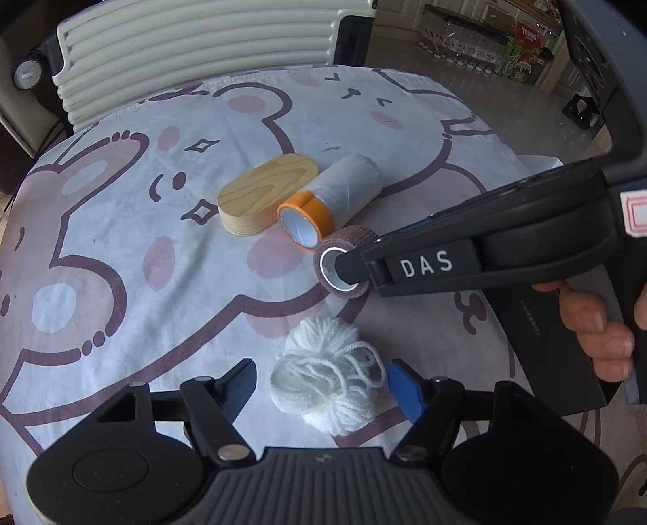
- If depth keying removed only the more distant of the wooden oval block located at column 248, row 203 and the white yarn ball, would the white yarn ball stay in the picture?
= yes
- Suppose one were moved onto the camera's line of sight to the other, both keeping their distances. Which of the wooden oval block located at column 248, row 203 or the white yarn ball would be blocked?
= the wooden oval block
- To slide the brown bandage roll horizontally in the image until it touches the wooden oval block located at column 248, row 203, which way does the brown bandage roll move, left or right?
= left
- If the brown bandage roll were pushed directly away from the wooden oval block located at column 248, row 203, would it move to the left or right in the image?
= right
